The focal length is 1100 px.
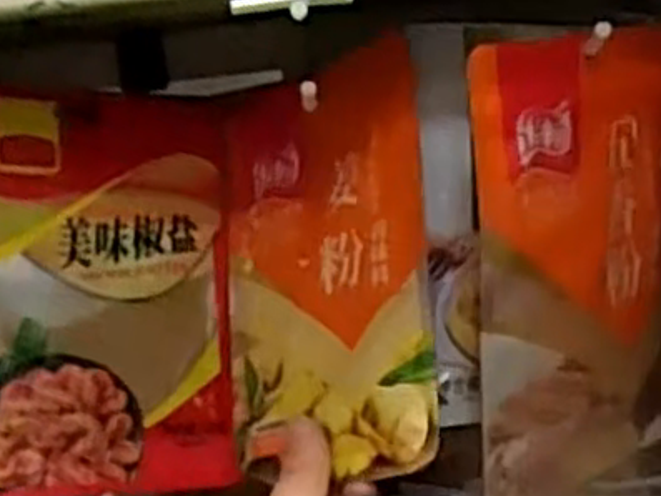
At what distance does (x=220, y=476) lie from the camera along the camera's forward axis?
0.510m

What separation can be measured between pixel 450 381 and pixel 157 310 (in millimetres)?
144

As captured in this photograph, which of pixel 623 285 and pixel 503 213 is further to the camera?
pixel 623 285

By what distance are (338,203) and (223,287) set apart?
0.086m

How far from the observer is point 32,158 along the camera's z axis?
0.500m

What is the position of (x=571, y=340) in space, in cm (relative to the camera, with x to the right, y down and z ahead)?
(9.7, 3.7, 44.0)

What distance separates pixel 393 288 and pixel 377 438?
2.38 inches

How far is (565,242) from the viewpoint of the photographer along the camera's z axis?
0.427 m

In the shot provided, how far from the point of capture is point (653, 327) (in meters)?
0.473

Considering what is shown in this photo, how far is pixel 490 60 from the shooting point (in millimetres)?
389

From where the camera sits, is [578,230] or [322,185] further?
[322,185]

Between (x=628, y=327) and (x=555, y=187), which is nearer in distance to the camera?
(x=555, y=187)

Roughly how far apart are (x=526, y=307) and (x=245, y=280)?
152mm

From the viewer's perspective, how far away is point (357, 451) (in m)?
0.444

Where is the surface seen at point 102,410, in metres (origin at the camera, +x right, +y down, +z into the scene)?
(-0.101, 0.072, 0.487)

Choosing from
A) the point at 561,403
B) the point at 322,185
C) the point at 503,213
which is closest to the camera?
the point at 503,213

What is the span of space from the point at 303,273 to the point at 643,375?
154 mm

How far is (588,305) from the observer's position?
0.443 m

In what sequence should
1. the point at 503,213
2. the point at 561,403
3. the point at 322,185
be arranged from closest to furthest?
the point at 503,213
the point at 561,403
the point at 322,185

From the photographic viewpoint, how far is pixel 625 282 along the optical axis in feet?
1.491

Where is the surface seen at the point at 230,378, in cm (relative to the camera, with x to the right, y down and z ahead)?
(-4.7, 6.2, 52.0)

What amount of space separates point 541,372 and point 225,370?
161 mm

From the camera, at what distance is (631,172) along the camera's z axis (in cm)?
44.7
